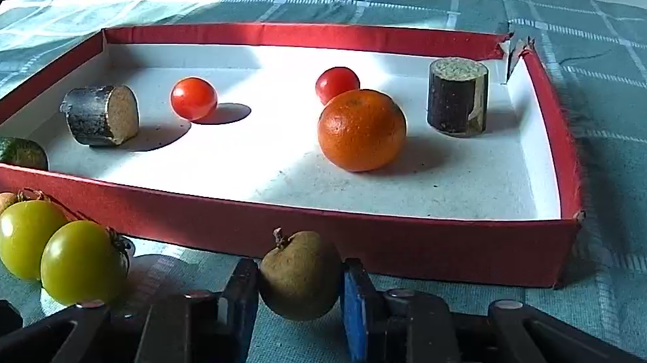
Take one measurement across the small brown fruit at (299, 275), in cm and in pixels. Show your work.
Actual size ≈ 2.6 cm
Edges: (296, 320), (303, 231)
Size in pixels = √((303 - 296)² + (320 - 231)²) = 89 px
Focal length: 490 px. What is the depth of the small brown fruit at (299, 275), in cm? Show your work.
Distance = focal length · actual size / size in pixels = 490 · 2.6 / 89 = 14.3 cm
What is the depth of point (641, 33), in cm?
42.3
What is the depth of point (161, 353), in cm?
7.3
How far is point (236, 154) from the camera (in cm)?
26.1
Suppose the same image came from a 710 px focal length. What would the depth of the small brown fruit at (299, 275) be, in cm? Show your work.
Distance = focal length · actual size / size in pixels = 710 · 2.6 / 89 = 20.7 cm
